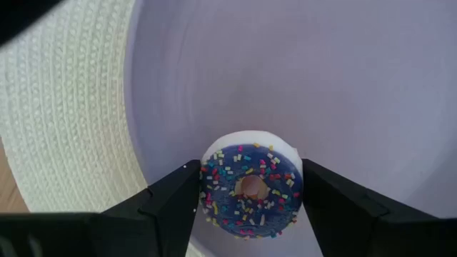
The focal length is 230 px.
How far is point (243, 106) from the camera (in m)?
0.11
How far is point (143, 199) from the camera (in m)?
0.07
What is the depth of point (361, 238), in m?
0.06
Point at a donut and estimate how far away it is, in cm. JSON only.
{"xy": [251, 172], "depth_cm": 9.4}
